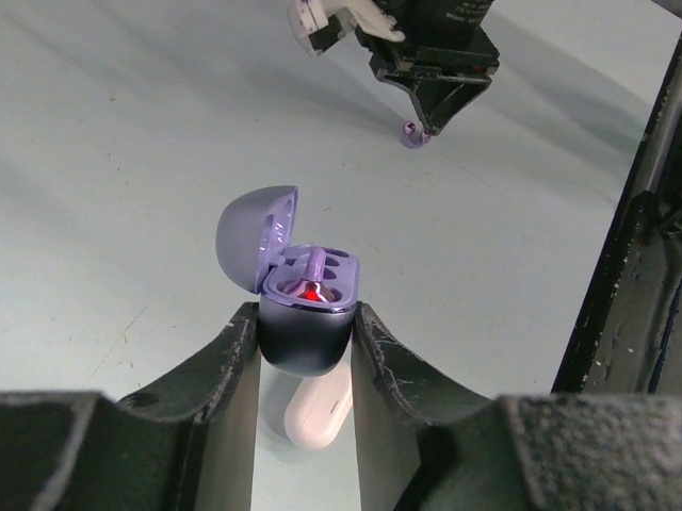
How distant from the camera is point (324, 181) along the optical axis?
0.413 m

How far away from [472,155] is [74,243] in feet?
1.216

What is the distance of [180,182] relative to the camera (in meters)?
0.378

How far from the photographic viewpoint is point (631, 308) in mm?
440

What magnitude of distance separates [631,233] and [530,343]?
17.7cm

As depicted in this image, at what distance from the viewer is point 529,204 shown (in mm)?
462

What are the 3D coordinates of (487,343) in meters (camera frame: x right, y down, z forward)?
(0.123, 0.074, 0.394)

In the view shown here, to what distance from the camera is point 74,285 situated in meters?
0.327

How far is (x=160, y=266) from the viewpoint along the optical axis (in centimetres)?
34.8

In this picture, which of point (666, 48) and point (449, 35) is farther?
point (666, 48)

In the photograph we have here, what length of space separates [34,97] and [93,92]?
0.154ft

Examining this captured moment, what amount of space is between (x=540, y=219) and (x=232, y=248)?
0.402 m

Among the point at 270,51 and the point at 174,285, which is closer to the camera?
the point at 174,285

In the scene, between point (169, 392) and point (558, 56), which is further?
point (558, 56)

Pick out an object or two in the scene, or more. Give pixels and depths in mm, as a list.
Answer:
- open purple case (285, 225): 133 mm

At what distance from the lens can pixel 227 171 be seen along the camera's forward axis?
39.3cm

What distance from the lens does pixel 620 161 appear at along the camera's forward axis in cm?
51.7

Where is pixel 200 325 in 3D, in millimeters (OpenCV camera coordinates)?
(-106, 53, 340)
